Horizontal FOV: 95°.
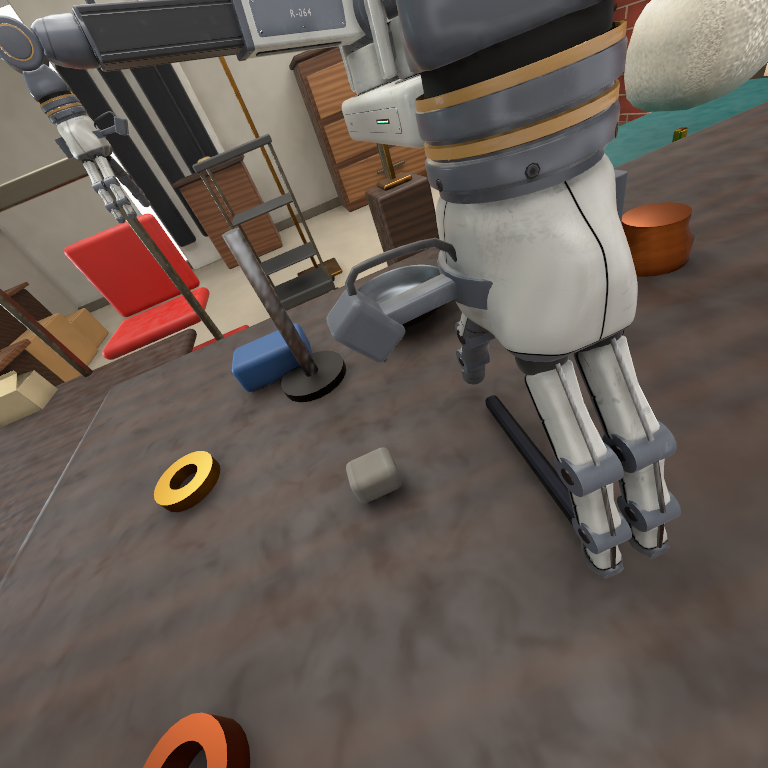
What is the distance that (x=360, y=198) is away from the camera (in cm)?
399.1

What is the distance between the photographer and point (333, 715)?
0.583 feet

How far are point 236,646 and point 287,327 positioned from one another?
0.840 ft

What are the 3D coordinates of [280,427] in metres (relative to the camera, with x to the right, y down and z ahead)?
(-0.106, 0.044, 0.356)

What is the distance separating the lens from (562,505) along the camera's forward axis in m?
0.21

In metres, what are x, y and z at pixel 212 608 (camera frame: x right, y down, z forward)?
(-0.117, 0.154, 0.238)

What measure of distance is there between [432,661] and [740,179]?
0.63 meters

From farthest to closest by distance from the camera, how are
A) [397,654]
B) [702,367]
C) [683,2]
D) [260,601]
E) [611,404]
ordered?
1. [683,2]
2. [702,367]
3. [260,601]
4. [397,654]
5. [611,404]

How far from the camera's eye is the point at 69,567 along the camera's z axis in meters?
0.30

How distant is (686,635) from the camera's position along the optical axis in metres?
0.16

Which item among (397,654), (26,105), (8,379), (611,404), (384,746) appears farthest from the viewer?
(26,105)

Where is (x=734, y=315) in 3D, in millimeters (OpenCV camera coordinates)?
(287, -56, 285)

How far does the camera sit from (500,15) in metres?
0.08

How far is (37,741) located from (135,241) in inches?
75.76

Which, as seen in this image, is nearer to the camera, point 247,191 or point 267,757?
point 267,757

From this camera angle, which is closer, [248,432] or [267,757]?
[267,757]

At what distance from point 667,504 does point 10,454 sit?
1.76 metres

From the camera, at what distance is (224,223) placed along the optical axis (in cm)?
358.0

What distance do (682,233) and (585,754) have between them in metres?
0.40

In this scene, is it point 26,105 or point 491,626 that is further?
point 26,105

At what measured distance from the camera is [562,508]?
20.9 centimetres

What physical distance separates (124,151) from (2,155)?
3.910 feet

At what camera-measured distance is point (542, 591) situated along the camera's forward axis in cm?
18.9
